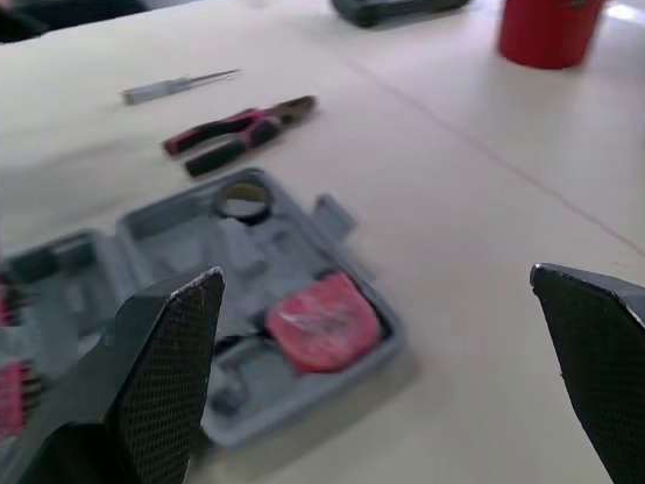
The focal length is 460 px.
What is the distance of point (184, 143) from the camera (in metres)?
0.424

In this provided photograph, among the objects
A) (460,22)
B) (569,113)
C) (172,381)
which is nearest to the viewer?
(172,381)

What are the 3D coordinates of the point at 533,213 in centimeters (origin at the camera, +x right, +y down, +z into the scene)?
(16.1, -2.2, 33.8)

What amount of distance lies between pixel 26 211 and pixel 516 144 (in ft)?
1.395

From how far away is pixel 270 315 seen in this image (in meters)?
0.265

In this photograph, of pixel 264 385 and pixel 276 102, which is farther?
pixel 276 102

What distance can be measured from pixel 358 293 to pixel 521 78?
373 millimetres

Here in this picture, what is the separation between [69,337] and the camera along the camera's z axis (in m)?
0.277

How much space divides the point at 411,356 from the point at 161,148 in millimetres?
310

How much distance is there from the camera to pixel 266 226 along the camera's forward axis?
0.338m

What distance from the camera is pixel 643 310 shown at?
0.068 metres

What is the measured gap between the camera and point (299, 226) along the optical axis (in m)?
0.325

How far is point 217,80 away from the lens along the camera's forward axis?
0.525 metres

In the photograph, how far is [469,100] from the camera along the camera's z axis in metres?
0.467

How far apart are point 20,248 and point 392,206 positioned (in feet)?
0.932

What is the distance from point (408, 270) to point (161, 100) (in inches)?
13.84

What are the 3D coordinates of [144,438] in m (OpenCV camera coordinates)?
(-0.025, 0.027, 0.063)

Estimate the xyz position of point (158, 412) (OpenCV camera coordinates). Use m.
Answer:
(-0.024, 0.025, 0.068)

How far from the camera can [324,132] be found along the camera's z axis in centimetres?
43.7

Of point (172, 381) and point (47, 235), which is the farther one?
point (47, 235)

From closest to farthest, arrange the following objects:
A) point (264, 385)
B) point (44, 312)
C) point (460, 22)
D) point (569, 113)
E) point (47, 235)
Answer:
point (264, 385) → point (44, 312) → point (47, 235) → point (569, 113) → point (460, 22)

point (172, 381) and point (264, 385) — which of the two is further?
point (264, 385)

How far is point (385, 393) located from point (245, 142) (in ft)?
0.861
